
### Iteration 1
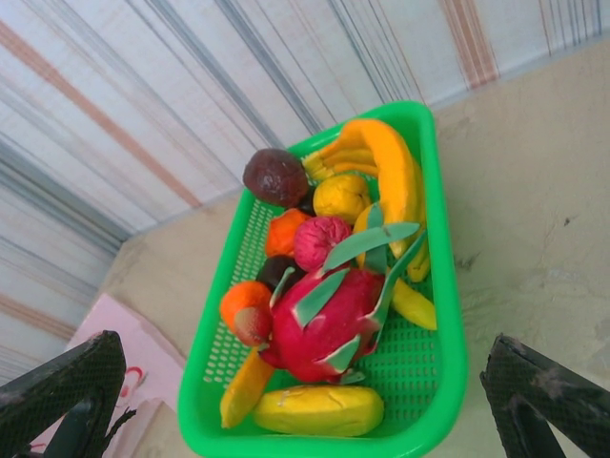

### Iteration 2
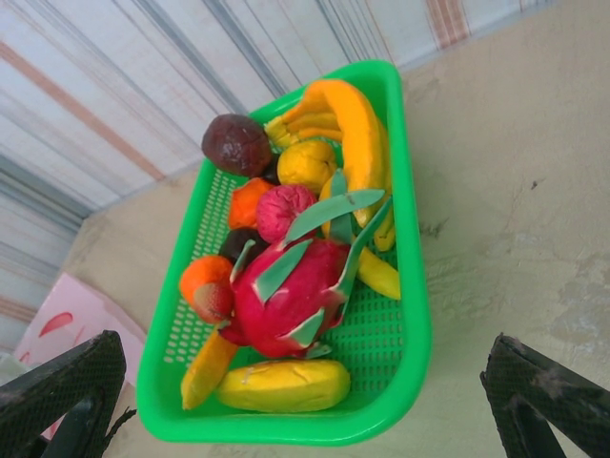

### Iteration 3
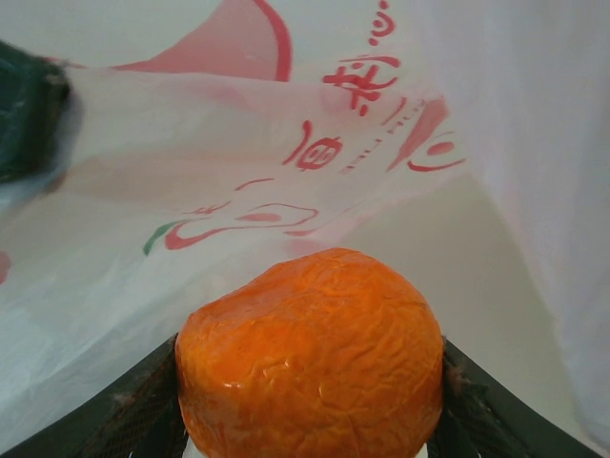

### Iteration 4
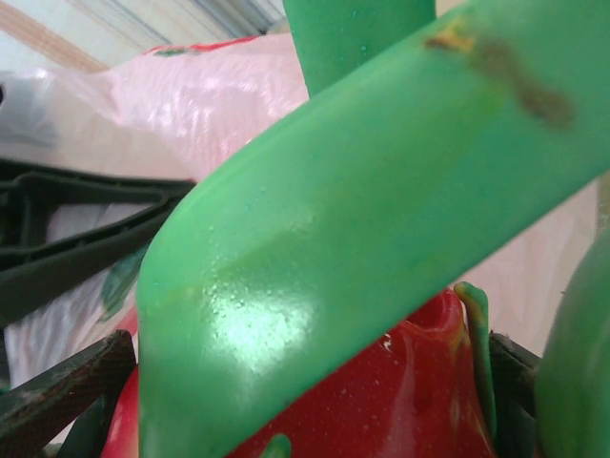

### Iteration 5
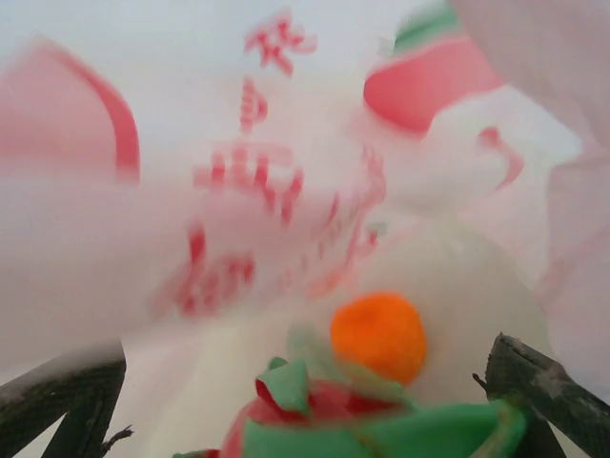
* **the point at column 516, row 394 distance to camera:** 81 mm.
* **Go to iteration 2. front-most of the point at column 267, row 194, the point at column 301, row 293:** The point at column 301, row 293.
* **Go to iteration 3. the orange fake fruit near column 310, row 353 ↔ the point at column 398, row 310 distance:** 21 mm.
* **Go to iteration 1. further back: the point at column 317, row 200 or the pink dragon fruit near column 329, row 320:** The point at column 317, row 200.
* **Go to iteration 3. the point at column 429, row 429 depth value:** 72 mm.
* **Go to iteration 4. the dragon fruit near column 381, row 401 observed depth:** 65 mm.
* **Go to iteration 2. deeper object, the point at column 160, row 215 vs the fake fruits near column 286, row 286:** The point at column 160, row 215.
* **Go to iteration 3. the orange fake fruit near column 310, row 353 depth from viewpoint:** 65 mm.
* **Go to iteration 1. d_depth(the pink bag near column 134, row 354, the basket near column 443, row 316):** 358 mm.
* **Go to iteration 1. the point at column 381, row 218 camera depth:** 337 mm.
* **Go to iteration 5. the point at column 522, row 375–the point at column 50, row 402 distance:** 93 mm.
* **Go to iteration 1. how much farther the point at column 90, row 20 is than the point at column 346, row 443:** 324 mm.
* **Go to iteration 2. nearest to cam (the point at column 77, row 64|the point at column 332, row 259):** The point at column 332, row 259.
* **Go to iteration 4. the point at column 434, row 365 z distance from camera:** 69 mm.
